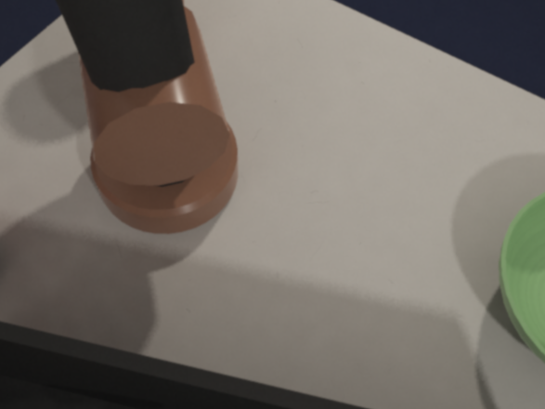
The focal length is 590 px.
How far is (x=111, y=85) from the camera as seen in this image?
13.55 inches

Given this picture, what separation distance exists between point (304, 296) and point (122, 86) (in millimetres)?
199

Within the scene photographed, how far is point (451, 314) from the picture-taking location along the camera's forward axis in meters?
0.435

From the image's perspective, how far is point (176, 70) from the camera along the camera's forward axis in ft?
1.148

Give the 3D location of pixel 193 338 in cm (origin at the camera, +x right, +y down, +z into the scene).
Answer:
(-5.6, 9.5, 42.0)

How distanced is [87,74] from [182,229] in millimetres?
136

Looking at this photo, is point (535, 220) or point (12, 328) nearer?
point (12, 328)

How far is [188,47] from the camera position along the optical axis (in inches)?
13.92

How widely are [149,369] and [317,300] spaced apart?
175mm

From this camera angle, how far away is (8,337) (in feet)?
0.968

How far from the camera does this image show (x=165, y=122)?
0.355m

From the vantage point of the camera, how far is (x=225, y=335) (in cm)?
42.2

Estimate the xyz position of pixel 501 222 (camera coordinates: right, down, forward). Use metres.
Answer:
(0.182, 0.014, 0.475)

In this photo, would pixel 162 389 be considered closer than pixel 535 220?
Yes

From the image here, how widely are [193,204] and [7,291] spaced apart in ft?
0.492

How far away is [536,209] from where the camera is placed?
0.438m

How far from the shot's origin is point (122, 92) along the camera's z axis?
1.137 feet

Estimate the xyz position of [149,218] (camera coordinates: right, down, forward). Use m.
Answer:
(-0.090, 0.011, 0.435)

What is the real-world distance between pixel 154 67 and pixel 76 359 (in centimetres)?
16.2

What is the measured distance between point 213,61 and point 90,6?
262 millimetres
